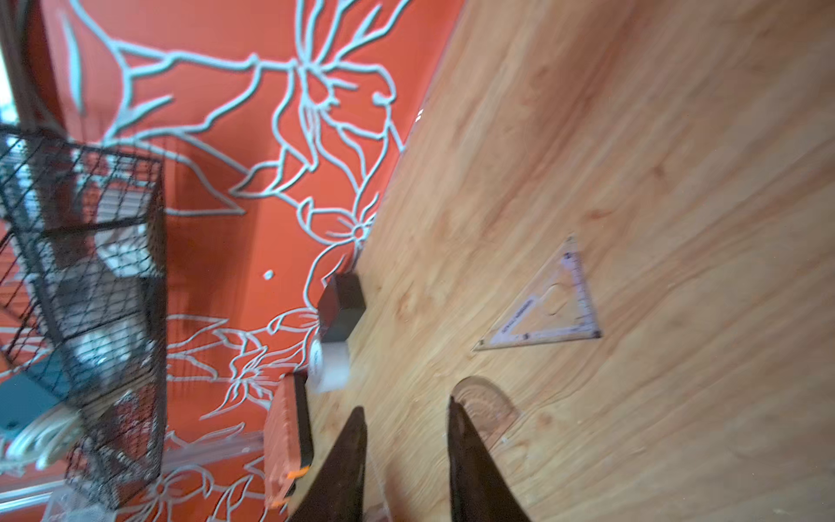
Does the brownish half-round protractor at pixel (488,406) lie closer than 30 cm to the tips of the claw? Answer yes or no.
Yes.

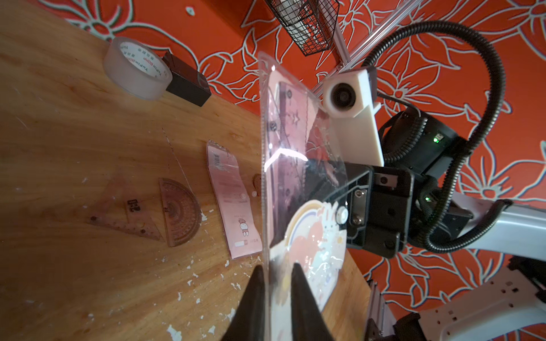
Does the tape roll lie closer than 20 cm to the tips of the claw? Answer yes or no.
No.

